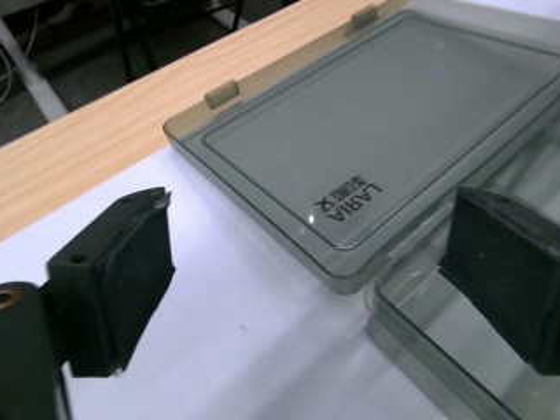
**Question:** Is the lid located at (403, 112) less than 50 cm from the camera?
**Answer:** Yes.

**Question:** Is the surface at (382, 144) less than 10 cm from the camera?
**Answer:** No.

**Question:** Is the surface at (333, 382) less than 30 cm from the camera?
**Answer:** Yes.

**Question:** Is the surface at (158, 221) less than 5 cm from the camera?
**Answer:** No.

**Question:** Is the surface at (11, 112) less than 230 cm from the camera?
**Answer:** Yes.

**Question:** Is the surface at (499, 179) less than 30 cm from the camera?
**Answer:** Yes.

